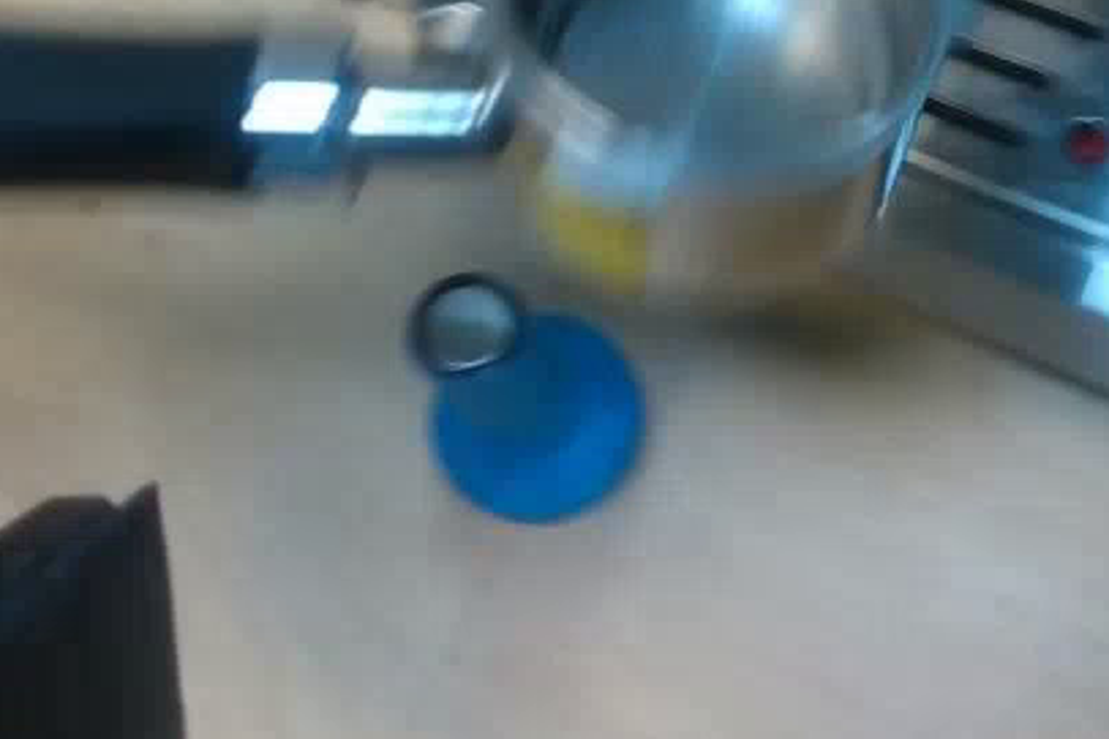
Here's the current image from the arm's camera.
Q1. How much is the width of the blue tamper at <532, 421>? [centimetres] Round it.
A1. It's about 5 centimetres across.

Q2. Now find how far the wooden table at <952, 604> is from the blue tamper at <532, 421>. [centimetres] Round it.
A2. That's roughly 10 centimetres.

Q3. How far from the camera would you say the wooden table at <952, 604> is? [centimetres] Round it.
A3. I'd say 37 centimetres.

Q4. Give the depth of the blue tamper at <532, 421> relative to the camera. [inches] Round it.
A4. It's roughly 14 inches from the lens.

